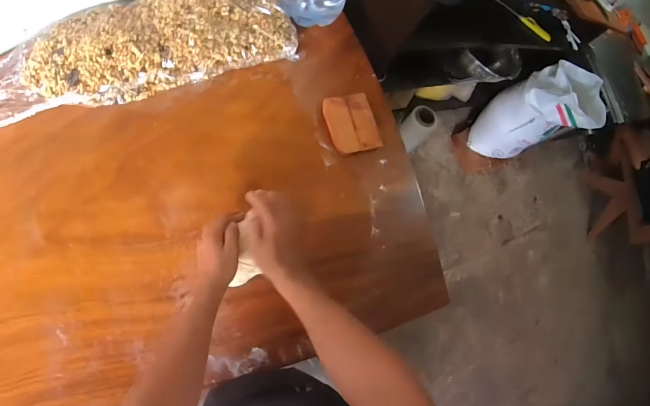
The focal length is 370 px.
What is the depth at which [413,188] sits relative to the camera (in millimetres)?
832

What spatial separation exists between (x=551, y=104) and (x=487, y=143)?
1.566ft

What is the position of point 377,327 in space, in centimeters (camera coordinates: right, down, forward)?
(12.1, 25.8, 75.2)

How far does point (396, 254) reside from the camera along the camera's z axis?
77.6cm

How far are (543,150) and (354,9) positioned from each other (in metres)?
1.621

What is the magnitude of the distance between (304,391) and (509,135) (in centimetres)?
154.2

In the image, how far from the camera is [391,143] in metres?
0.827

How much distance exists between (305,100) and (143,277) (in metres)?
0.506

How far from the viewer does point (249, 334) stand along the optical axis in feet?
2.218

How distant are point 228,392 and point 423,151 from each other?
150.5 cm

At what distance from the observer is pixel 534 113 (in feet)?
4.491

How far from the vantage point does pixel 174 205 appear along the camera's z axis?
67.8cm

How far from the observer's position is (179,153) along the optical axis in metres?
0.704

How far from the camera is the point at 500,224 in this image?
5.913 feet

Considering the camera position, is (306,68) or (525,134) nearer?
(306,68)

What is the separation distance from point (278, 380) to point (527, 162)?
1.974 meters

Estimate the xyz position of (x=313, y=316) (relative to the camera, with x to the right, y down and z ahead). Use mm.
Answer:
(-12, 153, 486)

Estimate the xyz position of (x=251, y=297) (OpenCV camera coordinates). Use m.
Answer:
(-0.141, 0.185, 0.693)

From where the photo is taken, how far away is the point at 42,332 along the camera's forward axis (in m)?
0.544
